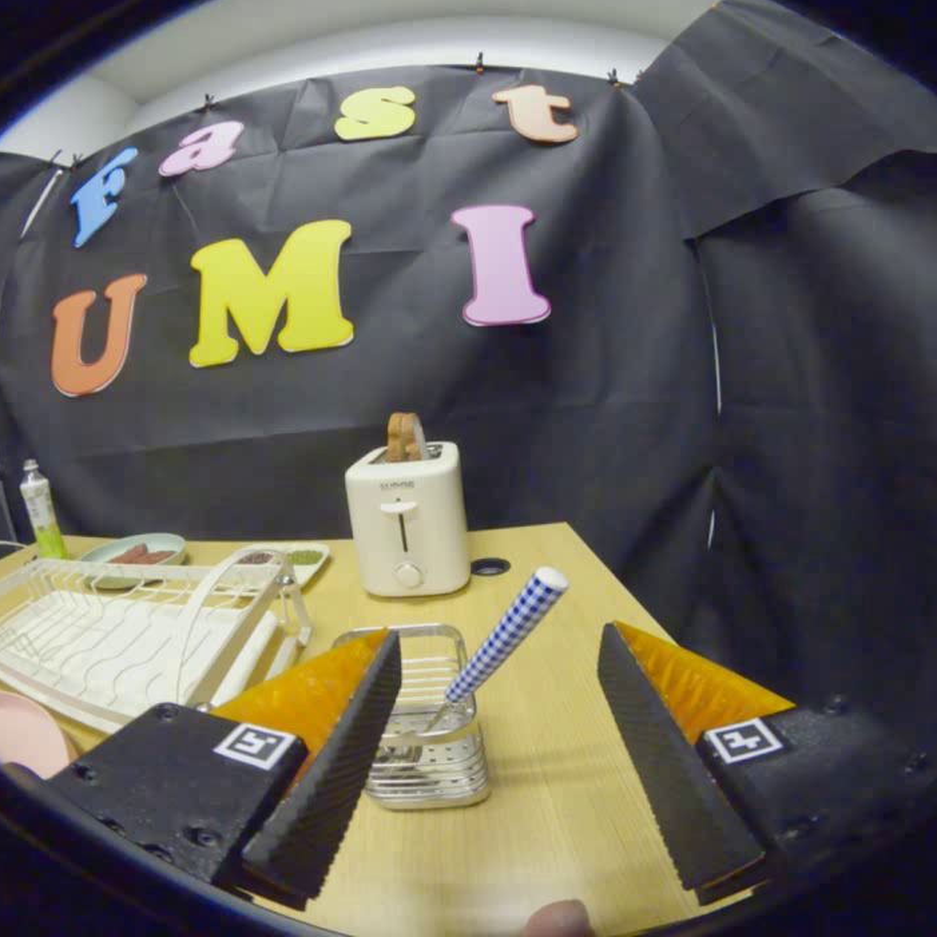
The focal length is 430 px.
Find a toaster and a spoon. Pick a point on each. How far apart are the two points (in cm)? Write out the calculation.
Toaster: pixel (408, 520), depth: about 42.9 cm
Spoon: pixel (501, 638), depth: about 15.3 cm
Difference in the image plane: about 9.5 cm
Depth difference = 42.9 - 15.3 = 27.6 cm
Straight-line distance = sqrt(difference in the image plane^2 + depth difference^2) = sqrt(9.5^2 + 27.6^2) = 29.2 cm
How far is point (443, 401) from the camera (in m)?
0.780
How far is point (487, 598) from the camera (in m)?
0.445
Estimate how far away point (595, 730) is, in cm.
23.1
